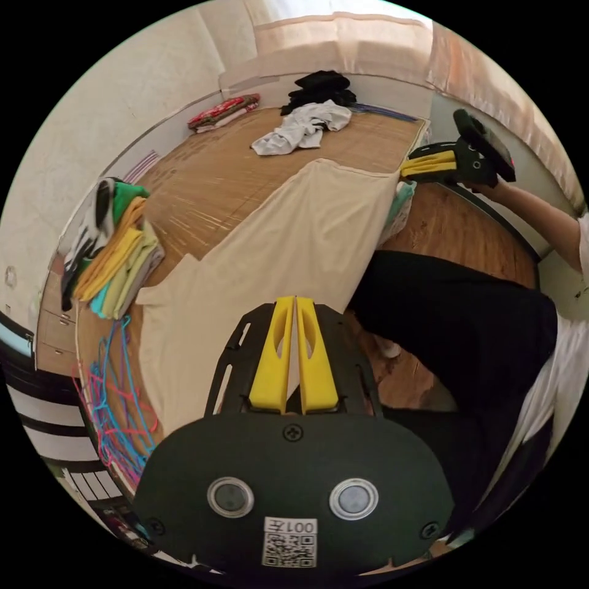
[INFO] the spot at x=305, y=305 or the spot at x=191, y=362 farther away: The spot at x=191, y=362.
[INFO] the spot at x=197, y=294 observed depth: 11.7 inches.
[INFO] more distant: the spot at x=185, y=178 or the spot at x=353, y=221: The spot at x=185, y=178.
[INFO] distance from camera to the spot at x=297, y=266: 10.9 inches.
[INFO] range to the spot at x=253, y=303: 10.5 inches.
[INFO] spatial distance the spot at x=353, y=221 to the spot at x=253, y=303: 9.3 inches.
[INFO] distance the spot at x=197, y=294 to the spot at x=191, y=362: 5.0 inches.
